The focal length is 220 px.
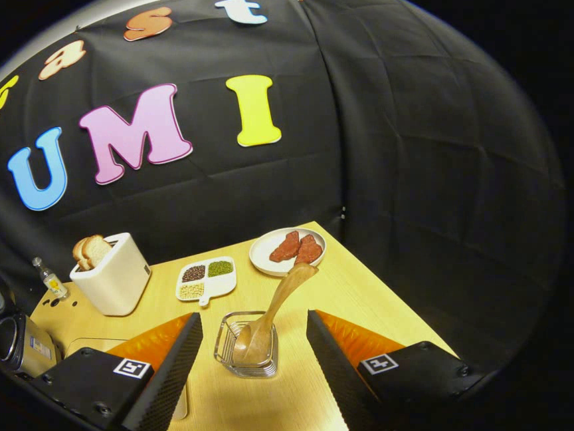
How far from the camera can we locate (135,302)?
1.279 ft

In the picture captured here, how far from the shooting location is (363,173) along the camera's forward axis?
33.55 inches

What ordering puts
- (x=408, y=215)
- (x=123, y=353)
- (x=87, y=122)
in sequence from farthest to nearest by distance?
1. (x=408, y=215)
2. (x=87, y=122)
3. (x=123, y=353)

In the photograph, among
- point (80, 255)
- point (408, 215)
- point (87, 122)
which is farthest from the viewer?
point (408, 215)

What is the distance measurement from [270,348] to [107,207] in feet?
2.272

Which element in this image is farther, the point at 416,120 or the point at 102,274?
the point at 416,120

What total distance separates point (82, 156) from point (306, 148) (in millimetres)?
827

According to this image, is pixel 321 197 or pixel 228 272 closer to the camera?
pixel 228 272

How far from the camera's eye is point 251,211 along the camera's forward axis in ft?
2.514

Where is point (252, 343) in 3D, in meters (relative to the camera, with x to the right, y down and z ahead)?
(-0.036, 0.183, 0.221)

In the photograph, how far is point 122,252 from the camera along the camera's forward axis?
1.325ft

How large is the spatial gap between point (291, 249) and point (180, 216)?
399mm

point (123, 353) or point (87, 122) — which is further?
point (87, 122)

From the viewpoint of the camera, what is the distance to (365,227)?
3.057ft

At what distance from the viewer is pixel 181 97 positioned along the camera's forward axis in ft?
1.744

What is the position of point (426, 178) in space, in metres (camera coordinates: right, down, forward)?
(0.525, -0.155, 0.655)

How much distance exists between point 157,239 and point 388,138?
3.138 ft

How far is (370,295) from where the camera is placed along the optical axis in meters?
0.364

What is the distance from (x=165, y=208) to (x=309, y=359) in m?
0.641

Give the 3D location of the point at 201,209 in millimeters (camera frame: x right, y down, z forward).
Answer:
(-288, -23, 682)

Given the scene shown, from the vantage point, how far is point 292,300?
0.390 meters

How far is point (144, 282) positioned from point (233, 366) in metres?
0.428

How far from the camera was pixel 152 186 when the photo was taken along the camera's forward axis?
0.583 metres
